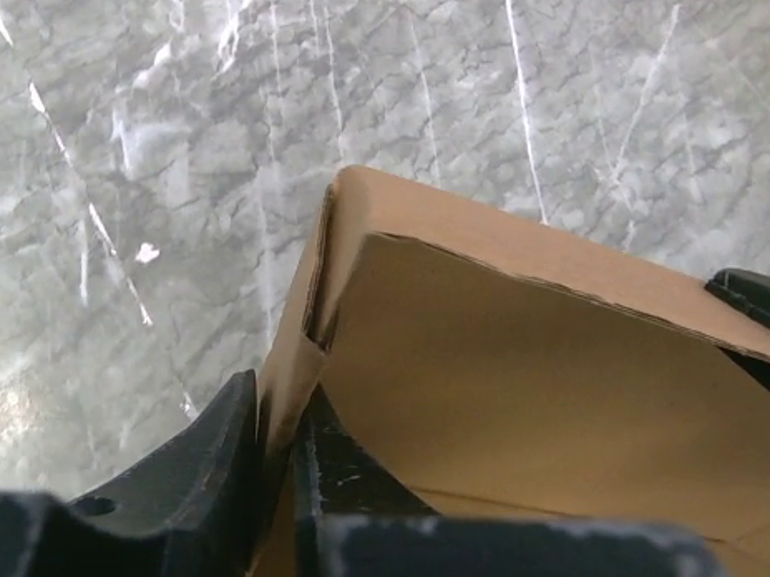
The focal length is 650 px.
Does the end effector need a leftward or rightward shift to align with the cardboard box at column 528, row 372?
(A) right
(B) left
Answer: A
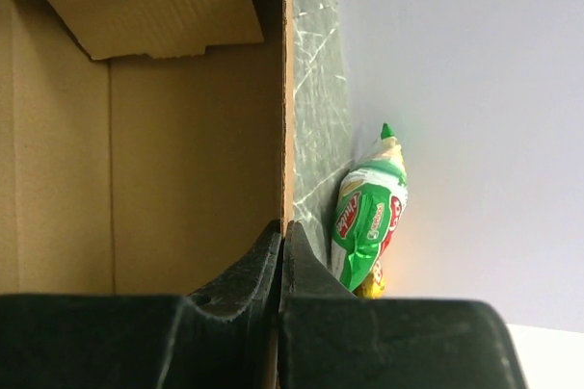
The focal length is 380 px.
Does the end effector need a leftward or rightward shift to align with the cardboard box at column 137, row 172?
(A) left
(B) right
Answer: A
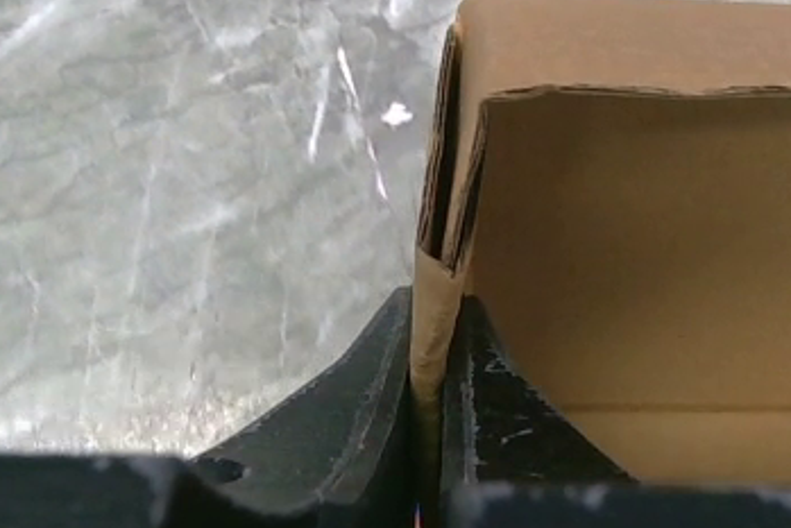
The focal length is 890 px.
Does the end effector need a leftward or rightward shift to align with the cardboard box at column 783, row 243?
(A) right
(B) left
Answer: A
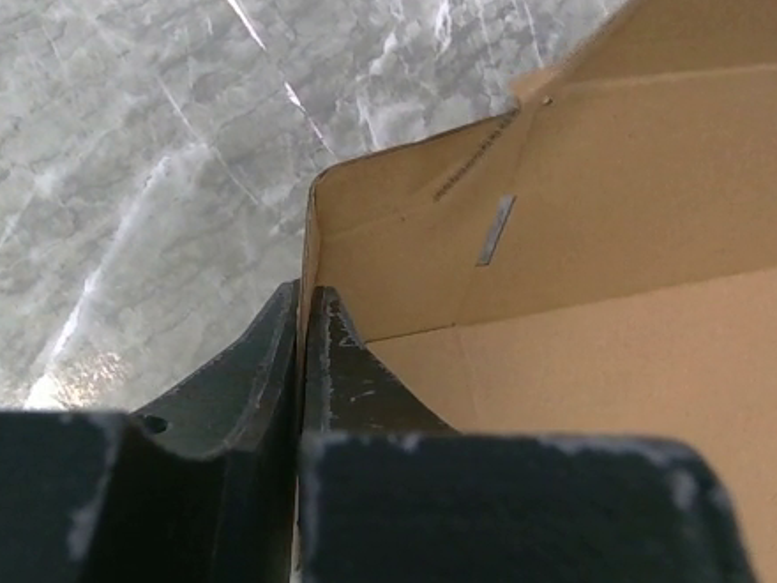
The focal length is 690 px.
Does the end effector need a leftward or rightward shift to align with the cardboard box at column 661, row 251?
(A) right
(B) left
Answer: A
